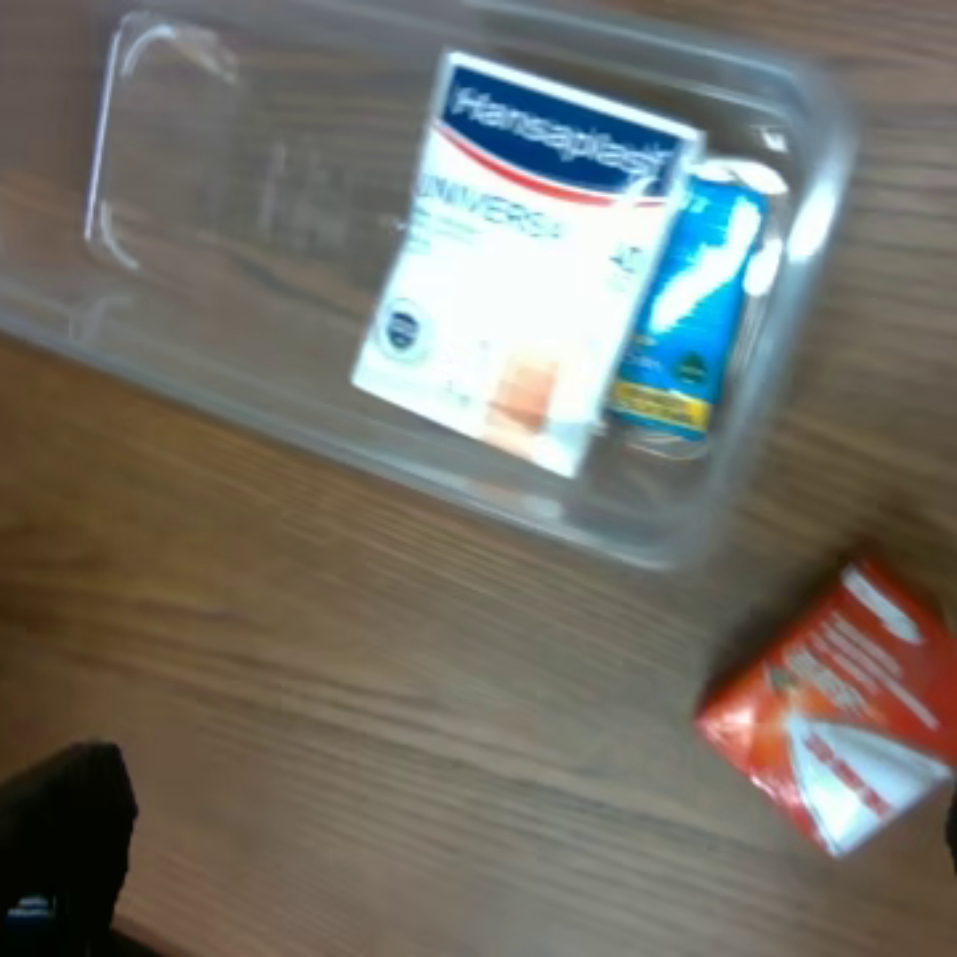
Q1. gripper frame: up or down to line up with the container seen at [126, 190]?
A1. Up.

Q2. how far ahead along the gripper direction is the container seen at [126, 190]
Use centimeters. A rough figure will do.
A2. 32 centimeters.

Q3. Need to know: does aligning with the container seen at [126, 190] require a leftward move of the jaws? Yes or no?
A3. Yes.

